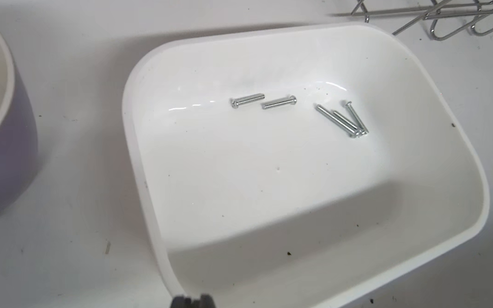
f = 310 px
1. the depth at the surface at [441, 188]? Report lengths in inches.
11 inches
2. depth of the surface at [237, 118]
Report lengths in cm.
27 centimeters
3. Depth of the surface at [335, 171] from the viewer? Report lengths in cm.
29 centimeters
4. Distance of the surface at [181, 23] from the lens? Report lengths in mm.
282 millimeters
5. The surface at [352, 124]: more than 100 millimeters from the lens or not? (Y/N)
Y
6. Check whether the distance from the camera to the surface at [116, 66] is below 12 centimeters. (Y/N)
N
